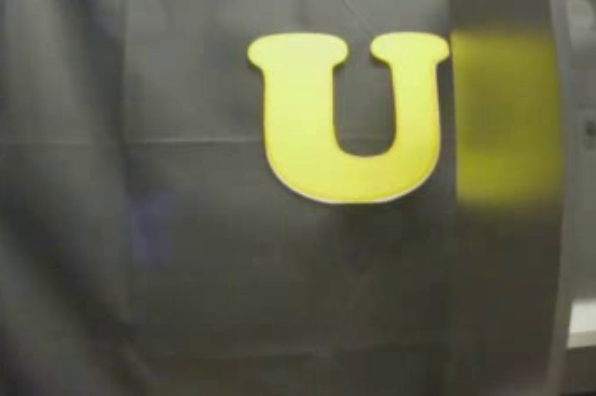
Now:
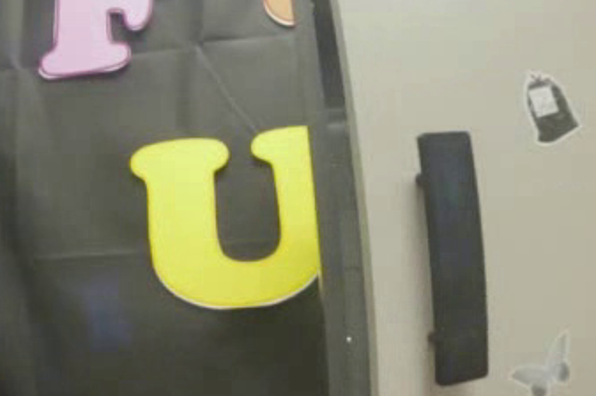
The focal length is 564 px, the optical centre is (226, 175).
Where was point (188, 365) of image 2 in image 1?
[296, 259]
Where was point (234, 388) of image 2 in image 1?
[338, 285]
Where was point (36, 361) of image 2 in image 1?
[128, 254]
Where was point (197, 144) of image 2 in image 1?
[316, 39]
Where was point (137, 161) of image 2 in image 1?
[254, 51]
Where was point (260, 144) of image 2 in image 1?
[379, 44]
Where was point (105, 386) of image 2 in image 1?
[203, 280]
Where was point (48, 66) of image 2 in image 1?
out of view
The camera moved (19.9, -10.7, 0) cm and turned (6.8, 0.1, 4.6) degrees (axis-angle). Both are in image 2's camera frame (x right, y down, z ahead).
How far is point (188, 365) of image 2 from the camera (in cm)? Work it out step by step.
Same point in image 1: (296, 259)
Lens distortion: too large to triangulate
Depth by eye ≈ 93.1 cm
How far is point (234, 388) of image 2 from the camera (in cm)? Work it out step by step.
Same point in image 1: (338, 285)
Lens distortion: too large to triangulate
Depth by eye ≈ 91.3 cm
